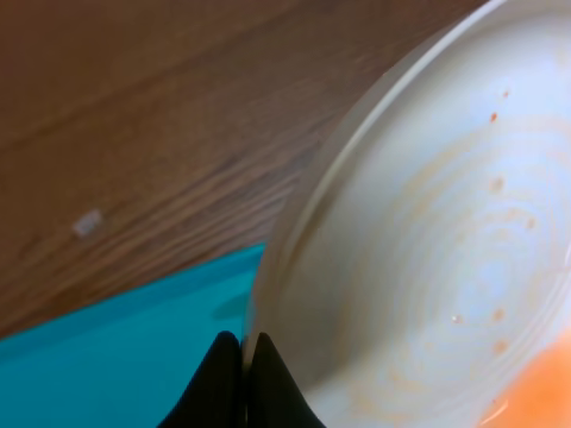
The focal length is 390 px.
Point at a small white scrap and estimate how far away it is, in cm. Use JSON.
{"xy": [89, 221], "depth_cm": 31.8}
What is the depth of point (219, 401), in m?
0.06
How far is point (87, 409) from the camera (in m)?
0.29
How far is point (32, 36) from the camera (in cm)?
35.0
